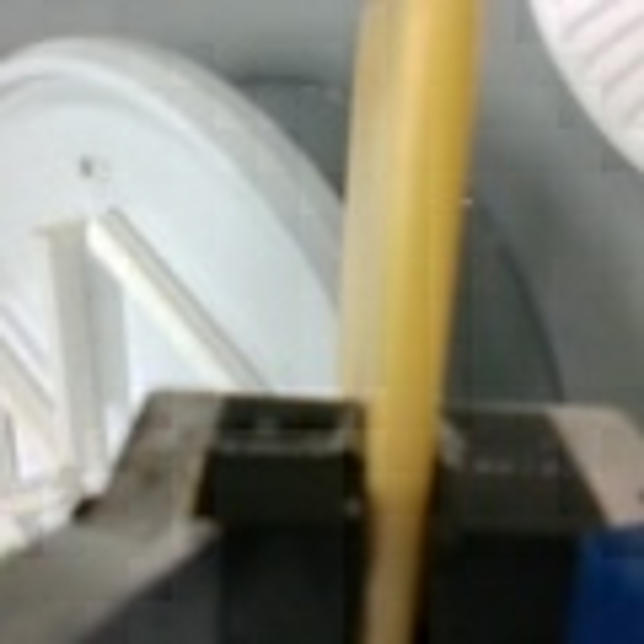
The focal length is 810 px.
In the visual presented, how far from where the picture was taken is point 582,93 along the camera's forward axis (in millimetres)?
212

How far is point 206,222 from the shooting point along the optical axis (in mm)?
221

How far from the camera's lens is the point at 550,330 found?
0.845 feet

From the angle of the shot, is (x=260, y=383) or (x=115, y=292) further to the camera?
(x=115, y=292)

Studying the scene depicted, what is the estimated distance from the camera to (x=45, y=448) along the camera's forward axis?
0.904 feet

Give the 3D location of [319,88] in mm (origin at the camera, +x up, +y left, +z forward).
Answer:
(92, 10, 289)

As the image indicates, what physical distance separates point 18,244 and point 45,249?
5.3 cm

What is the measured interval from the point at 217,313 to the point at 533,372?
0.345 ft

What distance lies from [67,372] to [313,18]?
0.480ft

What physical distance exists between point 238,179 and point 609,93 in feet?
0.319

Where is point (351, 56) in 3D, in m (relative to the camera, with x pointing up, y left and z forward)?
(0.099, -0.001, 0.278)

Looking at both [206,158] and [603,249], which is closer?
[206,158]

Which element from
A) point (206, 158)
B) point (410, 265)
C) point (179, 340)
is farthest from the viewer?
point (179, 340)

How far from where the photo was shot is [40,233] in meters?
0.244

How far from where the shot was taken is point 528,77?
0.241 meters

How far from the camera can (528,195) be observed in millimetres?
251

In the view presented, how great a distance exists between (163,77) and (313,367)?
83mm

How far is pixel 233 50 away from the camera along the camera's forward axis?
0.309m

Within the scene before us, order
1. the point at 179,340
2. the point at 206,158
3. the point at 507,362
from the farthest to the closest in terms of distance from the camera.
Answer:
the point at 507,362 > the point at 179,340 > the point at 206,158

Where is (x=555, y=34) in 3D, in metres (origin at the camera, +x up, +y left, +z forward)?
(0.081, -0.054, 0.213)

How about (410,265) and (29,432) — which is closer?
(410,265)

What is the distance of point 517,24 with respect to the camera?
239 mm
